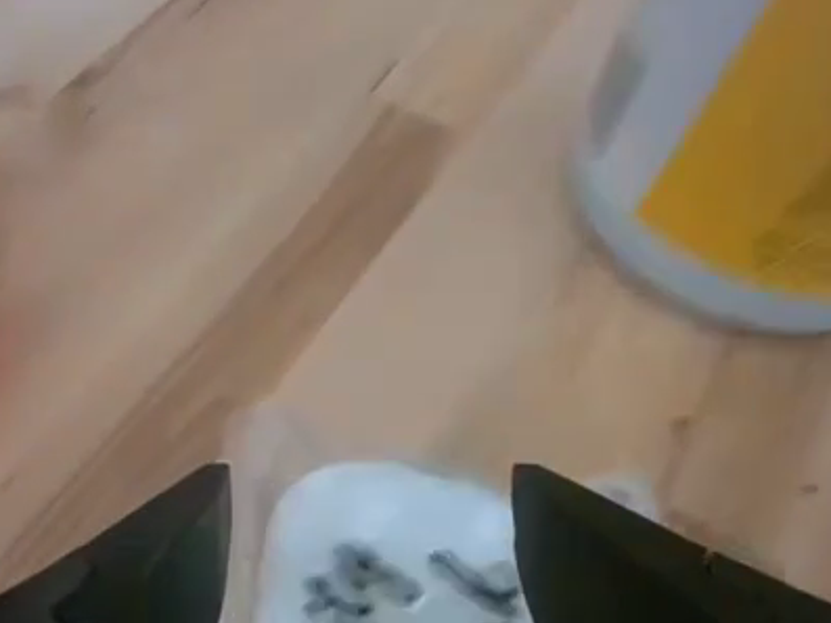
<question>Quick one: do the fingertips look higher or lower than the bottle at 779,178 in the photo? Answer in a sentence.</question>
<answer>In the photo, the fingertips appear lower than the bottle at 779,178.</answer>
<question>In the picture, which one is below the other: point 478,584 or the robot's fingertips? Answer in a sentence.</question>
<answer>Point 478,584 appears below the robot's fingertips in the picture.</answer>
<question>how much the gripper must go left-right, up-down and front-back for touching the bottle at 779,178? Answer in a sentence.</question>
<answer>For the jaws to reach the bottle at 779,178, they need to travel 92 millimeters right, 45 millimeters up and 59 millimeters forward.</answer>
